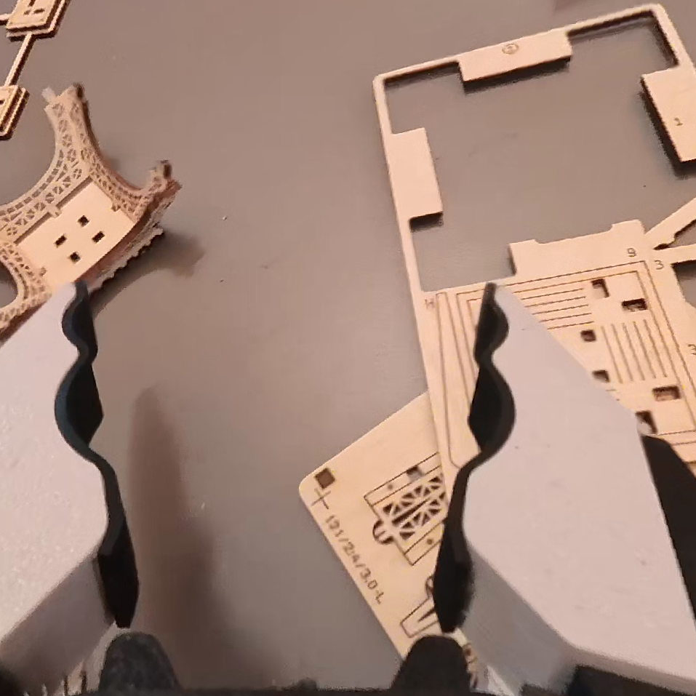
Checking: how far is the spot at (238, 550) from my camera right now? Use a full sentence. From the look of it, the spot at (238, 550) is 15.3 cm from the camera.
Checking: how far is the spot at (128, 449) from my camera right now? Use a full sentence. From the look of it, the spot at (128, 449) is 16.7 cm from the camera.
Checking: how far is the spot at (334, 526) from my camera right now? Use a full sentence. From the look of it, the spot at (334, 526) is 14.9 cm from the camera.
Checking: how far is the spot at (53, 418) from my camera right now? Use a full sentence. From the look of it, the spot at (53, 418) is 8.4 cm from the camera.
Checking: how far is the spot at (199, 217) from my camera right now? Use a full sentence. From the look of it, the spot at (199, 217) is 19.6 cm from the camera.
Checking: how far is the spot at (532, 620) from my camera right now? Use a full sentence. From the look of it, the spot at (532, 620) is 6.7 cm from the camera.
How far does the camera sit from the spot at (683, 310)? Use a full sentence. The z-distance from the camera to the spot at (683, 310) is 15.3 cm.
